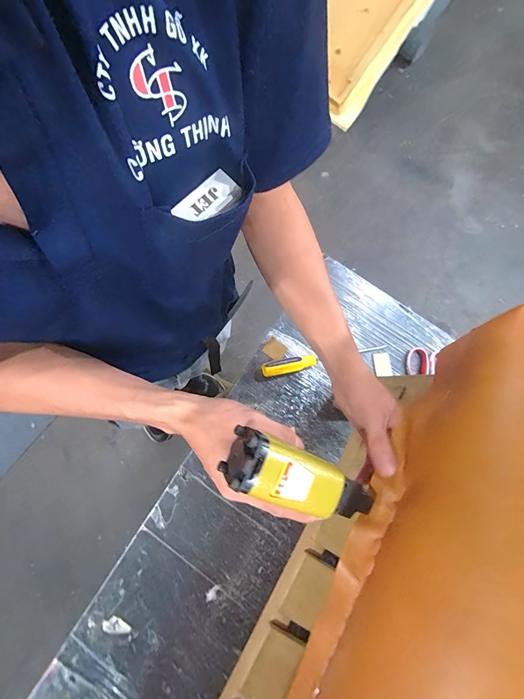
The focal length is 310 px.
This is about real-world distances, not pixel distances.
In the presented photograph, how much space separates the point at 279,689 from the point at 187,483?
1.030ft

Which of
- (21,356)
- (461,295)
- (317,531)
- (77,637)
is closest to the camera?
(21,356)

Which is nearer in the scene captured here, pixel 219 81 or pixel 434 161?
pixel 219 81

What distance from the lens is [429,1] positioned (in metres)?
1.486

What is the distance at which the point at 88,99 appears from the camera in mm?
148

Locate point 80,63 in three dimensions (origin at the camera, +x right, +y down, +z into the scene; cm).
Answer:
(-8.0, -12.6, 13.8)

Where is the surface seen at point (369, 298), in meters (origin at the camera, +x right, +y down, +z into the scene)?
(0.250, -0.118, 0.724)

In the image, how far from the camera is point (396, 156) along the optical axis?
69.42 inches

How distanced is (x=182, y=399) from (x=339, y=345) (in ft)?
0.625

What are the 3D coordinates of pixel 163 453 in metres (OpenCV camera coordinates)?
(-0.396, 0.420, 1.264)

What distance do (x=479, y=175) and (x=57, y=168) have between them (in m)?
2.367

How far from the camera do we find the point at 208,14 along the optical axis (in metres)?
0.158

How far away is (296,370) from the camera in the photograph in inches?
25.76

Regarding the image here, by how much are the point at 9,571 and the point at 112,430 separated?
0.569 meters

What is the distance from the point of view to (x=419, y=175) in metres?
1.795

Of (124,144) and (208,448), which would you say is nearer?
(124,144)

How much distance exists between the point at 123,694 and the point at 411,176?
2.266 metres

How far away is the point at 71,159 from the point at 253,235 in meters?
0.234

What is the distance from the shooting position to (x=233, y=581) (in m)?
0.573

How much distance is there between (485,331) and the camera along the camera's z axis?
30.4 cm

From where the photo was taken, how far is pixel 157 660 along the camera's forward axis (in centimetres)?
53.1

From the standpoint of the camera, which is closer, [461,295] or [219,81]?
[219,81]

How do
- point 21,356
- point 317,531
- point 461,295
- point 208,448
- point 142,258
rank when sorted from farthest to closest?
point 461,295 → point 317,531 → point 21,356 → point 208,448 → point 142,258
